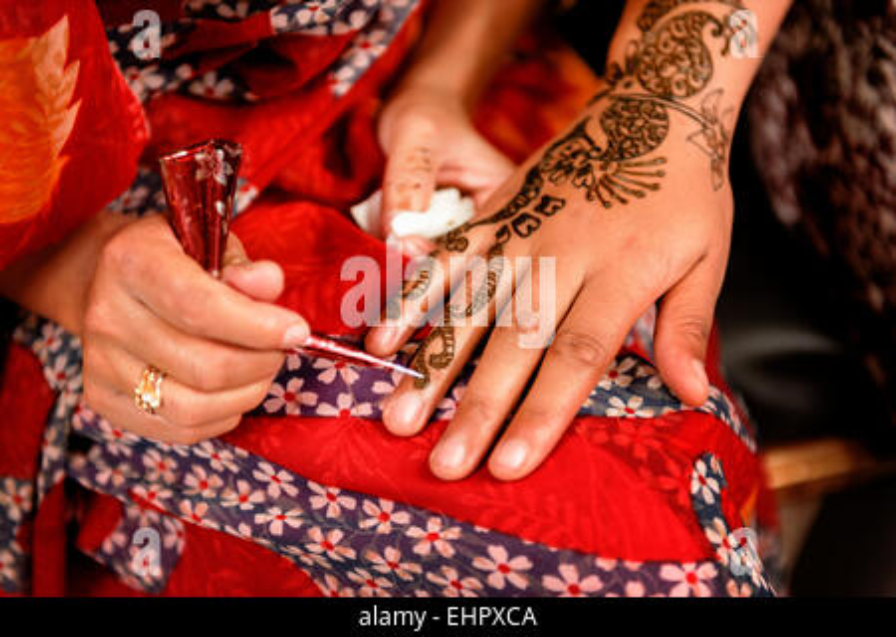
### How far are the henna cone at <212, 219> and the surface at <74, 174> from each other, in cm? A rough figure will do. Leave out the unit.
7

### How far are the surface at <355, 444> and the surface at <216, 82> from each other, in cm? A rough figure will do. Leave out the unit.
20

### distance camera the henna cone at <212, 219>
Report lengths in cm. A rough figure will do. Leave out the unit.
41

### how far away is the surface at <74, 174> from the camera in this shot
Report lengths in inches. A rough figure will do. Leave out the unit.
17

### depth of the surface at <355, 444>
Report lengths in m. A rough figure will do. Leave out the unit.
0.44

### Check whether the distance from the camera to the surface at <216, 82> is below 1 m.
Yes

